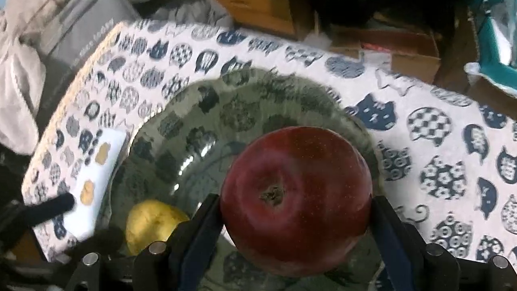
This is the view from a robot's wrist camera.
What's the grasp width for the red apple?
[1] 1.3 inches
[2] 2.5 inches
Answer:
2
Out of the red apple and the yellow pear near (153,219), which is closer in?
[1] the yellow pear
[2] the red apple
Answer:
2
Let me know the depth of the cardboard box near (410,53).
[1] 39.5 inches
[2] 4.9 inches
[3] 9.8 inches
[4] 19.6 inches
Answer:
4
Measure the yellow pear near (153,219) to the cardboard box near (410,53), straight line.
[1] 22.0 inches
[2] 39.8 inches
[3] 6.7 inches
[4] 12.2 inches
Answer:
1
